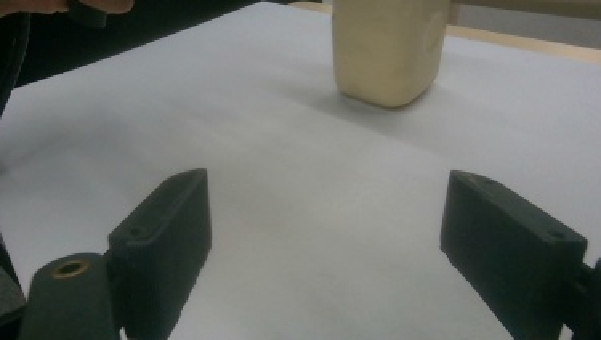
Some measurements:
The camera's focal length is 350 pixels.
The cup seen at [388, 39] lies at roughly 283 millimeters from the camera.
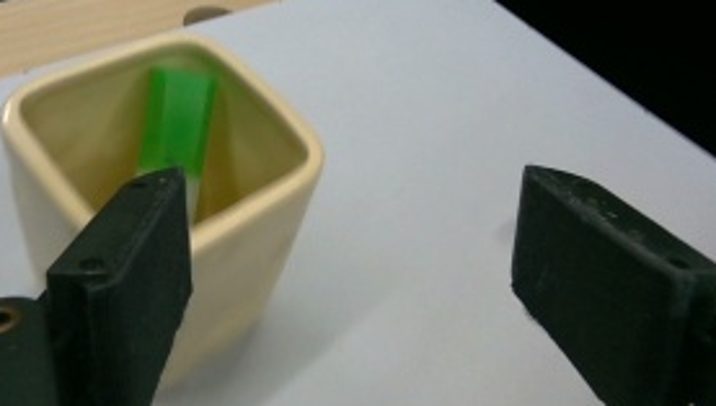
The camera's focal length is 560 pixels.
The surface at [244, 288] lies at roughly 204 millimeters from the camera.
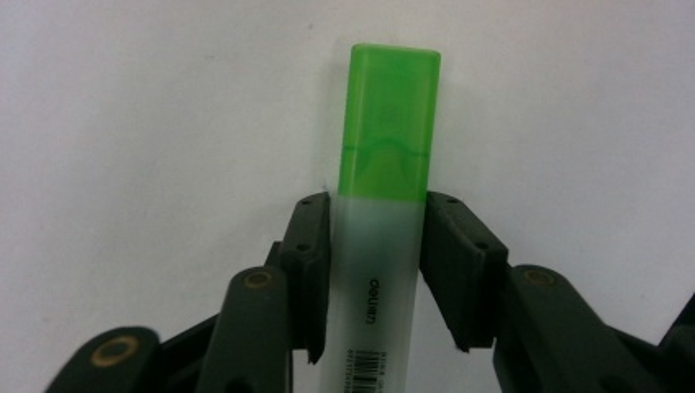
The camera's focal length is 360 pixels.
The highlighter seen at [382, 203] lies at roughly 83 millimeters from the camera.
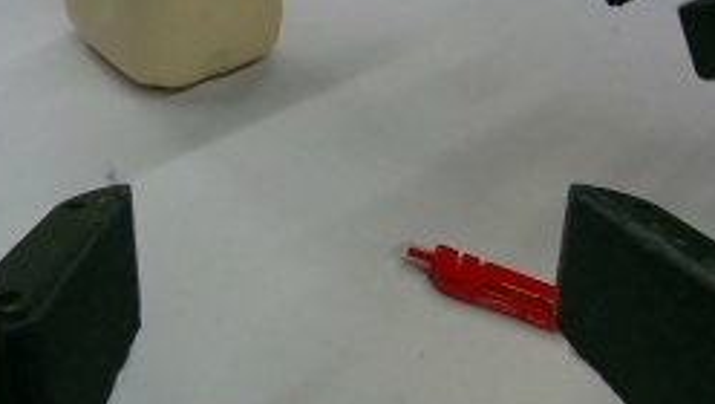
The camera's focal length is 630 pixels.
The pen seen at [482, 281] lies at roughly 222 millimeters from the camera.
